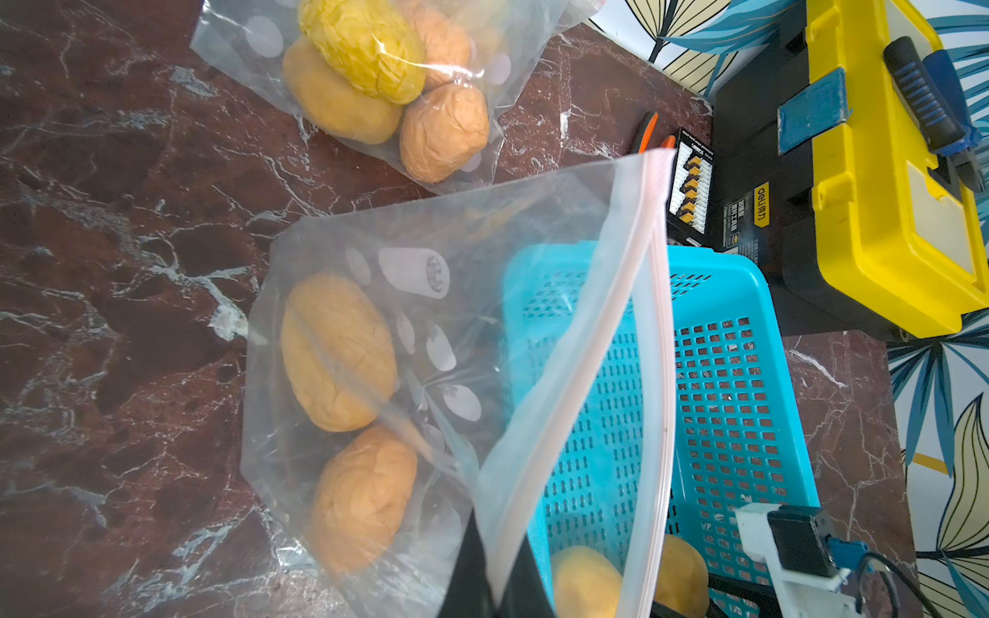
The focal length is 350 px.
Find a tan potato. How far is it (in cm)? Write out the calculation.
Location: (369, 477)
Opposite edges: (318, 485), (403, 515)
Apparent span = sqrt((403 - 318)^2 + (515 - 485)^2) = 90 px
Physical span ≈ 5.4 cm
Depth = focal length * physical span / apparent span = 350 * 5.4 / 90 = 21.0 cm
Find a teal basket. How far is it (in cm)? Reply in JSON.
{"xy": [743, 460], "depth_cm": 32.1}
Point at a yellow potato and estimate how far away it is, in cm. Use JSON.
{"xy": [358, 117], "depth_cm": 26.9}
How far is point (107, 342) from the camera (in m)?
0.224
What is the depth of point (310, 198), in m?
0.287
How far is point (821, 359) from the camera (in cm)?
50.3
